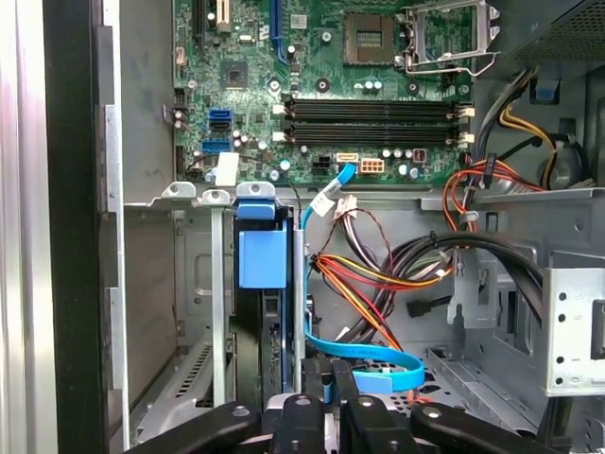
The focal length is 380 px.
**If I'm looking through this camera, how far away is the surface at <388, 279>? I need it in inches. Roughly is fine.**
That's 10 in.

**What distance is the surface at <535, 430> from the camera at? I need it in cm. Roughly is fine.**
Looks like 22 cm.

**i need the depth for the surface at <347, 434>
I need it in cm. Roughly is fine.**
Around 11 cm.

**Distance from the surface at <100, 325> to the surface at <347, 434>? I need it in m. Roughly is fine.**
roughly 0.11 m

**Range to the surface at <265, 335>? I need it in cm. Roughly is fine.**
18 cm, roughly.

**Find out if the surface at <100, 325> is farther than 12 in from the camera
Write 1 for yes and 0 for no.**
0

